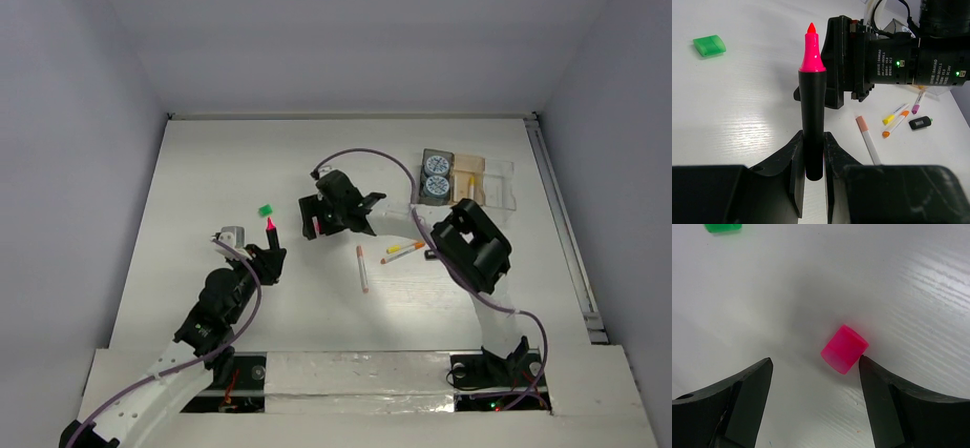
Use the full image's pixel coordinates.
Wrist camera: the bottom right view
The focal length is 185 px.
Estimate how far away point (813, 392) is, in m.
0.169
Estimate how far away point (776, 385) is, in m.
0.180
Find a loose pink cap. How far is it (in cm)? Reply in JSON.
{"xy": [844, 349], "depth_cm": 14.3}
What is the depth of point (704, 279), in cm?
18.3
